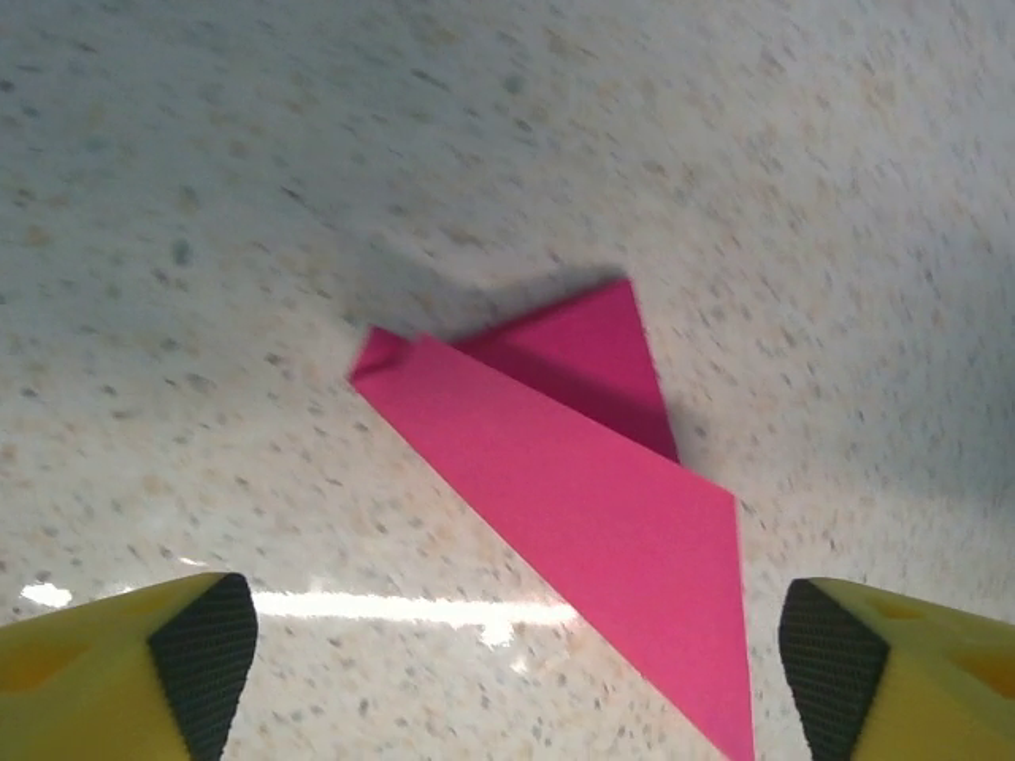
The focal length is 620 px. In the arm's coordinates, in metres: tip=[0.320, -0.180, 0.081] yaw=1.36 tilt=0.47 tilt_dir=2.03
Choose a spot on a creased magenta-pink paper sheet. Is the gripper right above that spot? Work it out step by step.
Creased magenta-pink paper sheet: at (536, 416)
Where the gripper would land: (416, 465)
Error right in the picture: about 0.023 m
Error up in the picture: about 0.016 m
Picture right, in the arm's axes = (cos(yaw), sin(yaw)) = (cos(1.36), sin(1.36)) = (0.209, 0.978)
Picture up, in the arm's axes = (-sin(yaw), cos(yaw)) = (-0.978, 0.209)
Move = error right * picture right + error up * picture up = 0.023 * (0.209, 0.978) + 0.016 * (-0.978, 0.209) = (-0.011, 0.026) m
Target = tip + move = (0.320, -0.180) + (-0.011, 0.026) = (0.309, -0.154) m
Length of the move = sqrt((-0.011)^2 + 0.026^2) = 0.028 m
Lined up (within 0.02 m)? 0.028 >= 0.02, so no
